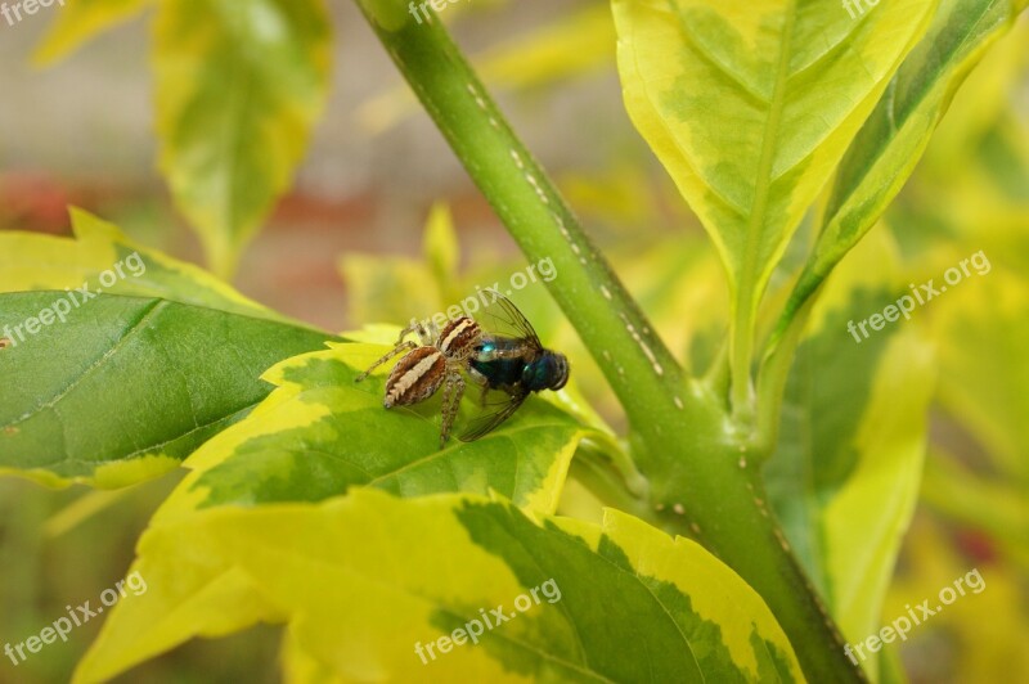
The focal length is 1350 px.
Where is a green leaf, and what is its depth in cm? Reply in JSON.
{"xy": [369, 444], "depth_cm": 10.9}
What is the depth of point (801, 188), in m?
0.121
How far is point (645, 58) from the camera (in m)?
0.120
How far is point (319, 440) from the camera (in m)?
0.106
